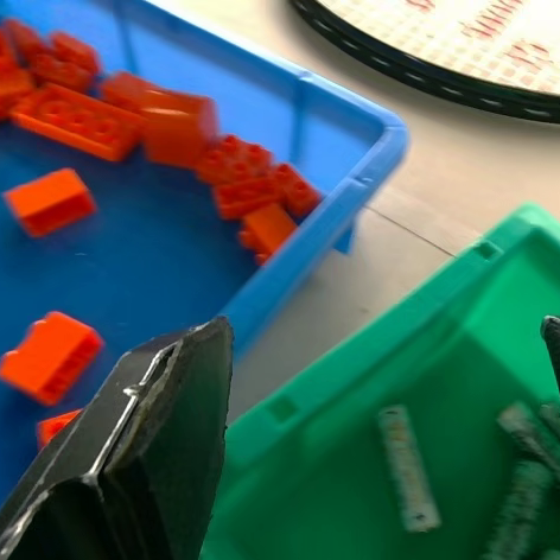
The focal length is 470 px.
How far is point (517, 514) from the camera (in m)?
0.18
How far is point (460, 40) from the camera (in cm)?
35.2
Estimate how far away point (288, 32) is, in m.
0.34
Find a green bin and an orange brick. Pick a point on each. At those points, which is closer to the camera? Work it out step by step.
Green bin: pixel (307, 491), depth: about 18.1 cm
Orange brick: pixel (51, 202), depth: about 21.7 cm
Comparison: 18.1 < 21.7
Closer to the camera: green bin
